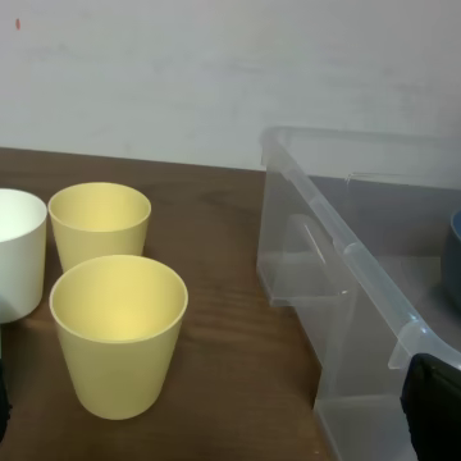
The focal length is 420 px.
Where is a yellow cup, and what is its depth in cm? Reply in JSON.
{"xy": [119, 296], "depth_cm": 27.3}
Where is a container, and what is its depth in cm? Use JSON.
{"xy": [366, 191], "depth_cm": 40.8}
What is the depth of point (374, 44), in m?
0.524
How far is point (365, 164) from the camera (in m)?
0.393
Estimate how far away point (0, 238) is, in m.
0.332
